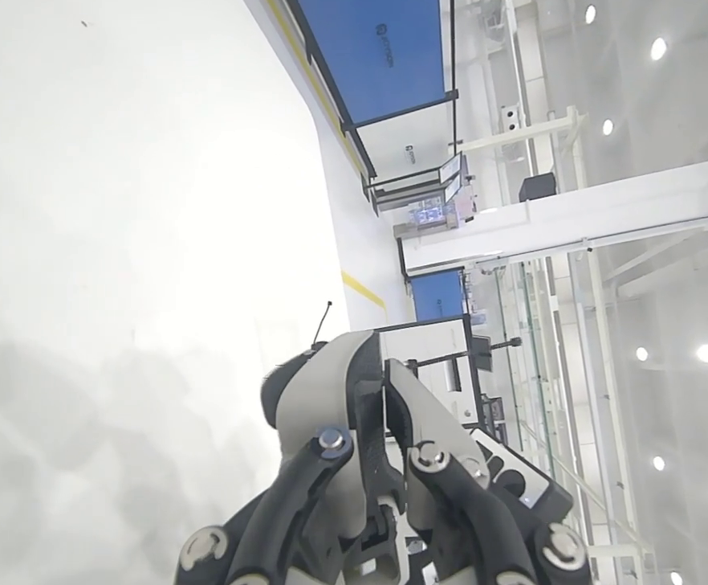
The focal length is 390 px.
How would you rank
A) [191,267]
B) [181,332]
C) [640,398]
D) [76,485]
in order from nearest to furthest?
1. [76,485]
2. [181,332]
3. [191,267]
4. [640,398]

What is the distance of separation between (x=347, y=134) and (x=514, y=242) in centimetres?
200.9

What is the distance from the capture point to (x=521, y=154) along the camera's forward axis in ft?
15.731

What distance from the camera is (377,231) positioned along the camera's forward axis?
3783 millimetres

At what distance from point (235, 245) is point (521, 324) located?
4.982m

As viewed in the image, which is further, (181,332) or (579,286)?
(579,286)

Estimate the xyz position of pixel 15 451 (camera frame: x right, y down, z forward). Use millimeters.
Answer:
(-137, 64, 146)

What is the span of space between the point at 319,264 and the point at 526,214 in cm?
368.4

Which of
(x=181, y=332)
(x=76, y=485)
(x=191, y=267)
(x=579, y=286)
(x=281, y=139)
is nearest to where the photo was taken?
(x=76, y=485)

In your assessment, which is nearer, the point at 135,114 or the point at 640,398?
the point at 135,114

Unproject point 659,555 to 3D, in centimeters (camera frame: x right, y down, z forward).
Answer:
(325.7, 275.5, 315.1)

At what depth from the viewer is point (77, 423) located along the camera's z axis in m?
0.171

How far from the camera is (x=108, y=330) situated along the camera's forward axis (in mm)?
202

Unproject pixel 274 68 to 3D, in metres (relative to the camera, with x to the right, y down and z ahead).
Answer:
(-0.098, -0.274, 0.521)

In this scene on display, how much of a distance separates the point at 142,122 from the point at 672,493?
481.5cm

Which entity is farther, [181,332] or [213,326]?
[213,326]

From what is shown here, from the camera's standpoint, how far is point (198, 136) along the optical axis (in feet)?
1.093

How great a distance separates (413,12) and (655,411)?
4.013m

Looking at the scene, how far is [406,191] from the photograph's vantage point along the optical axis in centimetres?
375.1

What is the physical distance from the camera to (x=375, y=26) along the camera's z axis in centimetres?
215.2

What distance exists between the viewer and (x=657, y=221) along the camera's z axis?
284.3 centimetres

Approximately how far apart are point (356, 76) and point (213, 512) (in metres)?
2.639

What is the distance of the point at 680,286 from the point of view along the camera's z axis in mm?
3153
